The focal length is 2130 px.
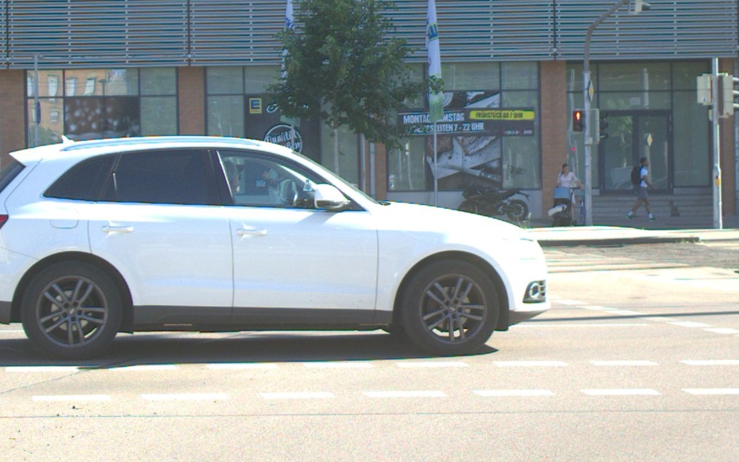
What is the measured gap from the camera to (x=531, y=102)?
6313cm

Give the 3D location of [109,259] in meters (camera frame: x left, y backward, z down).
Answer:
(1.88, -15.35, 0.21)

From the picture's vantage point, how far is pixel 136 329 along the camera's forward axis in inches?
610

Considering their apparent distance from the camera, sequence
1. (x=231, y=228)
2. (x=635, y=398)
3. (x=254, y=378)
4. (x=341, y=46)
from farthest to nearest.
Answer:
1. (x=341, y=46)
2. (x=231, y=228)
3. (x=254, y=378)
4. (x=635, y=398)

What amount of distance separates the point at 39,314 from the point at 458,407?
3.83 m

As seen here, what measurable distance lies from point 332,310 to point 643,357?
237cm

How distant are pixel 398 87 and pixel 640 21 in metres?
11.5

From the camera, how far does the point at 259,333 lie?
51.7 feet

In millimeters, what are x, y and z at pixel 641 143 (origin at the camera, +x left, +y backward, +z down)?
(-8293, -65138, -2670)

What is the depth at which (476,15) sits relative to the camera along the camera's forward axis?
2457 inches

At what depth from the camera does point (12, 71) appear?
214ft

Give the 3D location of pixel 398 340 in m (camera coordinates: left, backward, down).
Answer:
(-0.21, -15.69, 0.80)

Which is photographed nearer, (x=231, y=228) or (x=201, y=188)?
(x=231, y=228)

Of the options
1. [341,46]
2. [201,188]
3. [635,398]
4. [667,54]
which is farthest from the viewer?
[667,54]

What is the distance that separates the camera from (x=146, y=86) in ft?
207

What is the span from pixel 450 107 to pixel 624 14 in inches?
240

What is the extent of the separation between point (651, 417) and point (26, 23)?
51.9 metres

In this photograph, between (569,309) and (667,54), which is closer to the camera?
(569,309)

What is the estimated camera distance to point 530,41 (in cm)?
6239

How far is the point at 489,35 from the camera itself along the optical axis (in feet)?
205

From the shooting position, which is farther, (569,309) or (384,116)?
(384,116)

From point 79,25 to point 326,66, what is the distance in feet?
38.7

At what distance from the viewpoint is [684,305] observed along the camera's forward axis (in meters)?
21.5
